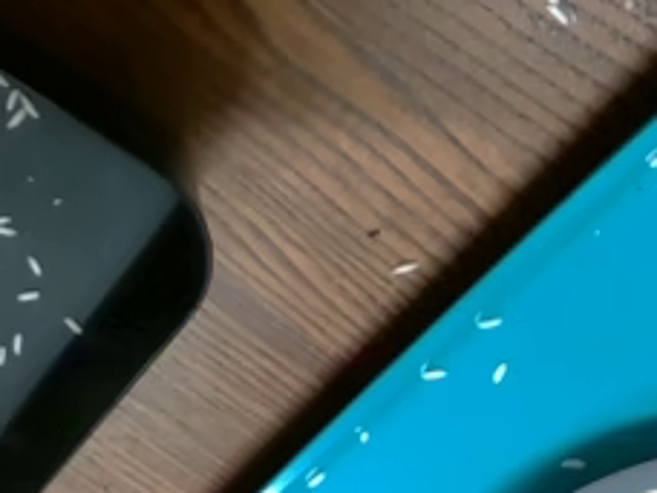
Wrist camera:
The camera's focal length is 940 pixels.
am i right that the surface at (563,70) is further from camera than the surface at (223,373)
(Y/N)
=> N
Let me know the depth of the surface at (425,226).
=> roughly 25 cm
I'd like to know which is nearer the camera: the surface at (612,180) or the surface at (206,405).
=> the surface at (612,180)
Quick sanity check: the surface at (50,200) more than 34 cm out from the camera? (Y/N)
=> N
